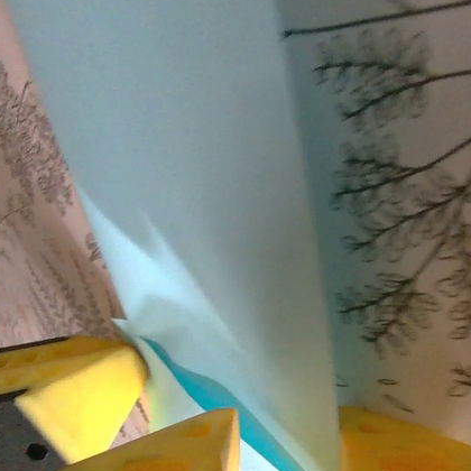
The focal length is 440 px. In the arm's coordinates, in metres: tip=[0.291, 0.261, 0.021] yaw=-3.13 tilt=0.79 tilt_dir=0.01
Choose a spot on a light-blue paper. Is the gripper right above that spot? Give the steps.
Light-blue paper: pixel (164, 86)
Spot straight below the gripper: (292, 421)
Offset right in the image ≈ -0.033 m
Offset up in the image ≈ 0.066 m
Image right, in the arm's axes = (cos(yaw), sin(yaw)) = (cos(-3.13), sin(-3.13)) = (-1.000, -0.012)
Image up, in the arm's axes = (-sin(yaw), cos(yaw)) = (0.012, -1.000)
Move = offset right × image right + offset up × image up = -0.033 × (-1.000, -0.012) + 0.066 × (0.012, -1.000) = (0.034, -0.066) m
New position = tip + move = (0.291, 0.261) + (0.034, -0.066) = (0.325, 0.195) m
Length of the move = √(0.034² + (-0.066)²) = 0.074 m
Lined up (within 0.02 m)? 0.074 ≥ 0.02, so no
